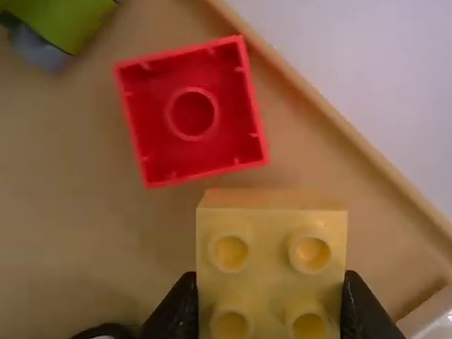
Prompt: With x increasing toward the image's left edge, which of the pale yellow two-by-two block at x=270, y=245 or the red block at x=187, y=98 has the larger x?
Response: the red block

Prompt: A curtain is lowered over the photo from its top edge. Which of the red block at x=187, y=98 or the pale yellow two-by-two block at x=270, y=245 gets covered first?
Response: the red block

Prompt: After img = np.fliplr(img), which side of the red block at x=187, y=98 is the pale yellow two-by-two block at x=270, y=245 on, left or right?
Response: left

